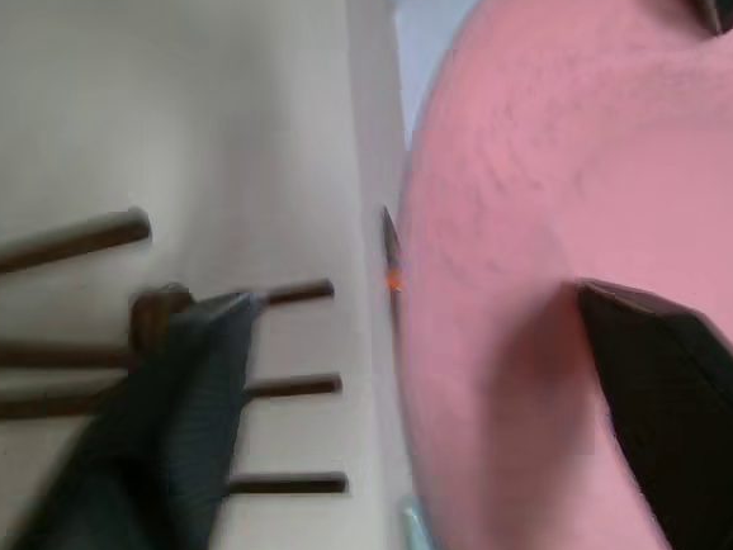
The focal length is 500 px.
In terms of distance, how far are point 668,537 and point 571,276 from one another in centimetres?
5.2

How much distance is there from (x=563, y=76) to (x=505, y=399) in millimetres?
76

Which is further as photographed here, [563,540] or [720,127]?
[720,127]

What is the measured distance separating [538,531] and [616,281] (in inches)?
2.27

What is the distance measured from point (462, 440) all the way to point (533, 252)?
0.138 ft

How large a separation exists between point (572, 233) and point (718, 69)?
2.66 inches

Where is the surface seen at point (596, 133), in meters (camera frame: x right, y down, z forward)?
(0.056, -0.034, 0.121)

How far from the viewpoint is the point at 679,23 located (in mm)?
127

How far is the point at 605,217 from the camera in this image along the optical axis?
4.66 inches

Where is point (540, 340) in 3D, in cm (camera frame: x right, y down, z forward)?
(3.5, 1.3, 10.1)

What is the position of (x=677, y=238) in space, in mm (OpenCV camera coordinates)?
(78, -9, 124)

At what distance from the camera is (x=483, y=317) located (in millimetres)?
98

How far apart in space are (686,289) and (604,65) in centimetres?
5.8

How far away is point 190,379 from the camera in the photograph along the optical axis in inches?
2.70

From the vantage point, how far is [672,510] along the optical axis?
0.07 meters

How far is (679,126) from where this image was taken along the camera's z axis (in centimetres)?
13.0

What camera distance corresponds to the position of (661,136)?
0.13 metres

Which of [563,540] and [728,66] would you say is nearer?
[563,540]

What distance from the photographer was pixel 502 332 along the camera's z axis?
9.9cm

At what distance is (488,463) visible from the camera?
0.09 meters

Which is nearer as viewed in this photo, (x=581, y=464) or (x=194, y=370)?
(x=194, y=370)
